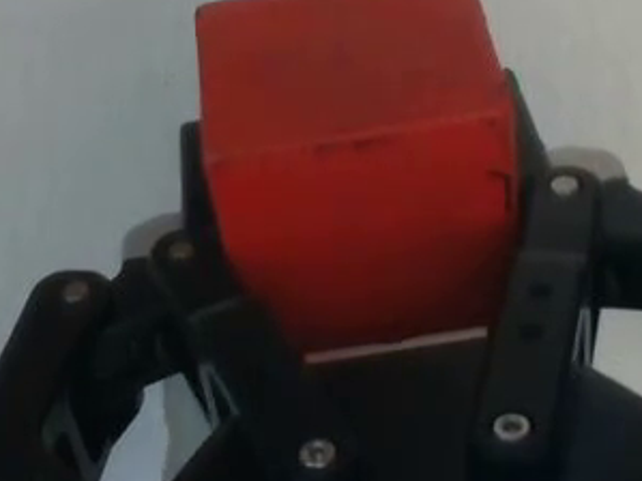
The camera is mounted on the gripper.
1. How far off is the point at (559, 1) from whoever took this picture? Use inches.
~19.1 inches
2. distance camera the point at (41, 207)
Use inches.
~20.6 inches
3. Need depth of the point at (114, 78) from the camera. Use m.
~0.491 meters
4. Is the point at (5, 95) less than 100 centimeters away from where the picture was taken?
yes
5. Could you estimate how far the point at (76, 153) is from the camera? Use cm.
~51.0 centimeters
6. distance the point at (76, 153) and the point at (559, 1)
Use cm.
~18.8 centimeters
